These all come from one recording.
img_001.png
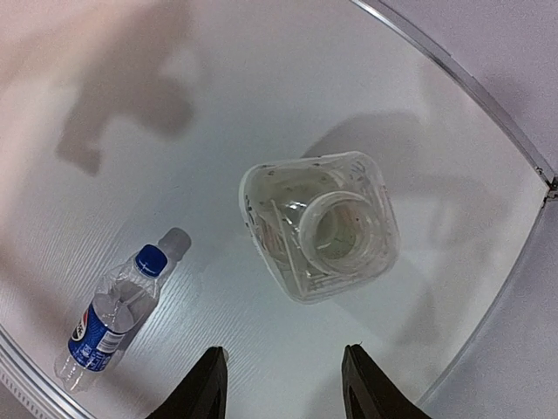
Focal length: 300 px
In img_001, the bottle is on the left.
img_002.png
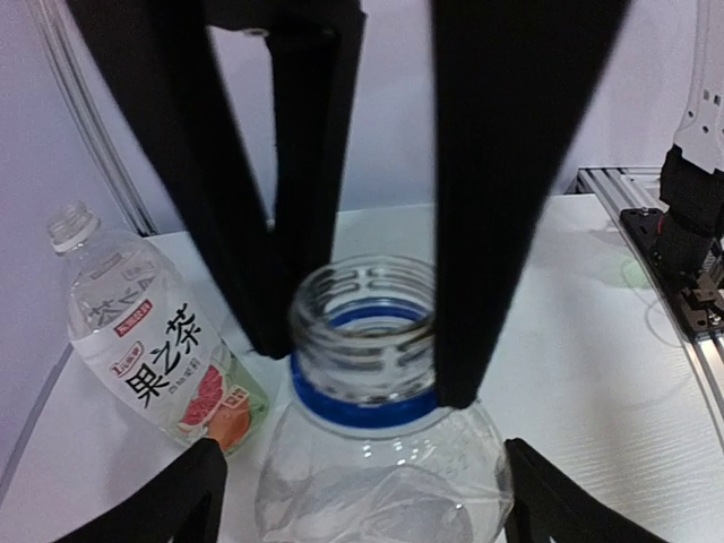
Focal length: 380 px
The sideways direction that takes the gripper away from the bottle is right.
